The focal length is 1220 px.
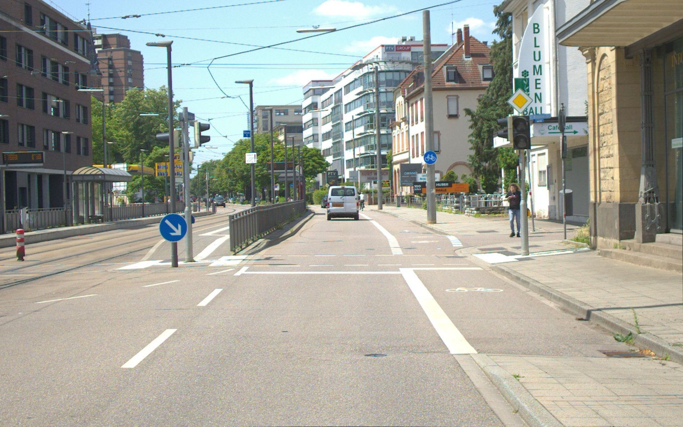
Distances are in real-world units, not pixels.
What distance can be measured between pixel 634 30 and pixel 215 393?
1429cm

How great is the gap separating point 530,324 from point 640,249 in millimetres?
9277

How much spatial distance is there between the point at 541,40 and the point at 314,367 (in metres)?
39.5

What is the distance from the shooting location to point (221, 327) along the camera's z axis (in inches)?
556

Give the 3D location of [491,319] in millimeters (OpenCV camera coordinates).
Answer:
(1927, 1390, 15457)

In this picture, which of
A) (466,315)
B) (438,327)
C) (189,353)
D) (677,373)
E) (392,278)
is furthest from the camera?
(392,278)

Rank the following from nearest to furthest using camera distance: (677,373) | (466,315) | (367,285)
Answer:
1. (677,373)
2. (466,315)
3. (367,285)

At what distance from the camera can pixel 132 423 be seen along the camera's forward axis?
26.6 feet

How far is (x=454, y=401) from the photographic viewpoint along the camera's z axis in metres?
9.11

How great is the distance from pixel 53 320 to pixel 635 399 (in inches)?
344

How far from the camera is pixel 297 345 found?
12601 millimetres

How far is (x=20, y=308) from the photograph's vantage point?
57.3 ft

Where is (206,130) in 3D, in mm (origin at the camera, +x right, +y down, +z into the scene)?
(-2951, -1740, 27034)

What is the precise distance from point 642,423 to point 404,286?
1283 centimetres

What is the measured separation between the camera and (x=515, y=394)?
353 inches

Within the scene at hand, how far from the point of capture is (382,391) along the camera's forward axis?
373 inches

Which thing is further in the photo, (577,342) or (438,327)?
(438,327)

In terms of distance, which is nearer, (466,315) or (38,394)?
(38,394)

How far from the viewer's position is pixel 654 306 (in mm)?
15771

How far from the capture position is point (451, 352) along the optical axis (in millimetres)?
11993

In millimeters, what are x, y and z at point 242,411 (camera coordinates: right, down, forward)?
(-677, 1411, 8543)

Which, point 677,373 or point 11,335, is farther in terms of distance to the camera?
point 11,335

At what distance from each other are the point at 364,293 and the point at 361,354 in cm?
754
